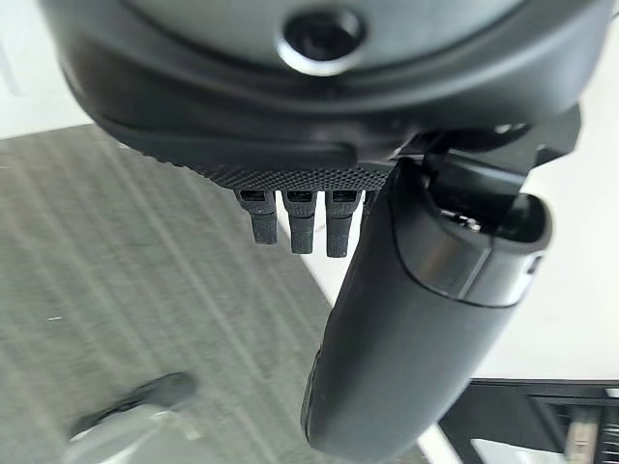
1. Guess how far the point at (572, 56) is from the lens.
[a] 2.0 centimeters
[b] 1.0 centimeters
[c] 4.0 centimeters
c
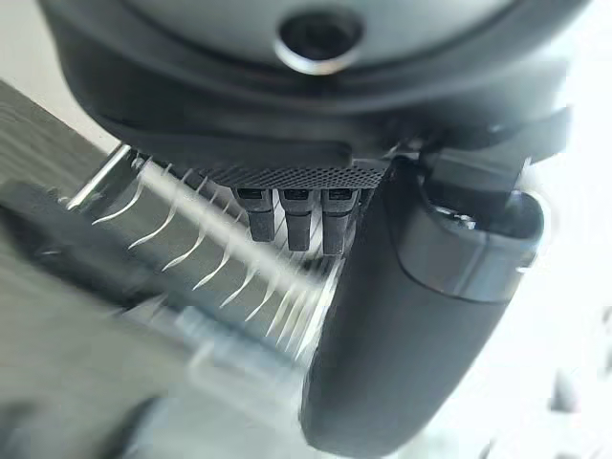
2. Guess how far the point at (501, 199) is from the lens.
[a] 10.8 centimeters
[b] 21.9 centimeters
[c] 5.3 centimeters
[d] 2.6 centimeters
c
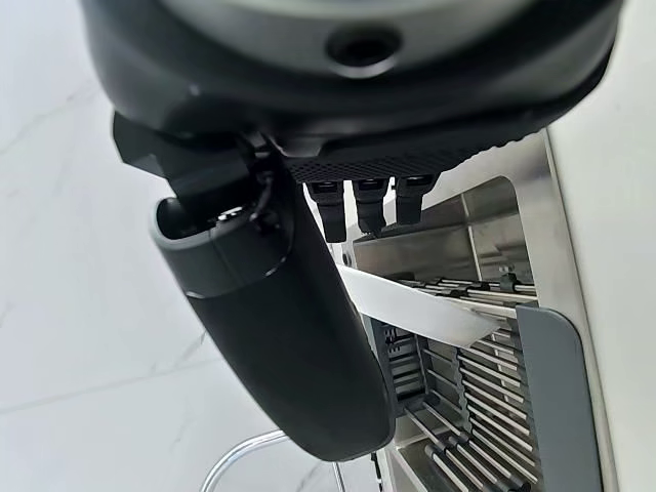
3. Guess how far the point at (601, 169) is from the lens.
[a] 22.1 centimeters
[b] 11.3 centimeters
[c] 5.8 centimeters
b
